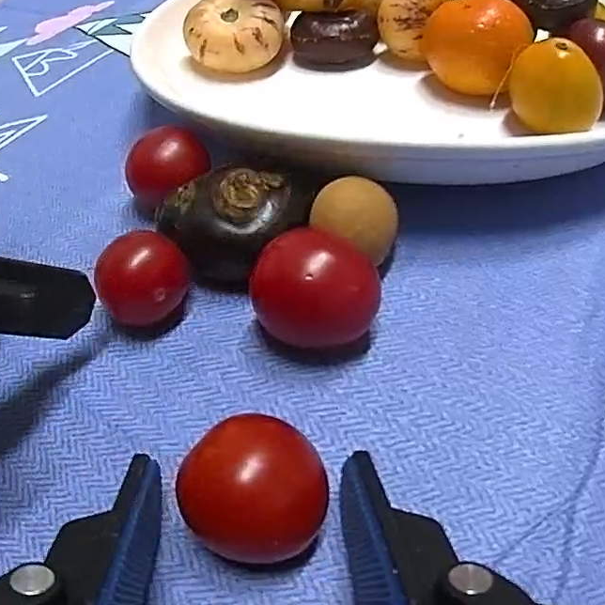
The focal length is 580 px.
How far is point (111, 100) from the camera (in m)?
0.28
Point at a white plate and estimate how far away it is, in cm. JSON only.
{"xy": [385, 119], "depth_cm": 21.4}
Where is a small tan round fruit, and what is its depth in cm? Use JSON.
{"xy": [234, 35], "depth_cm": 23.3}
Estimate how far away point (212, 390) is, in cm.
14.9
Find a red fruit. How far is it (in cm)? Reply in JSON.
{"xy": [249, 488], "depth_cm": 10.4}
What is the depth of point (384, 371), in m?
0.14
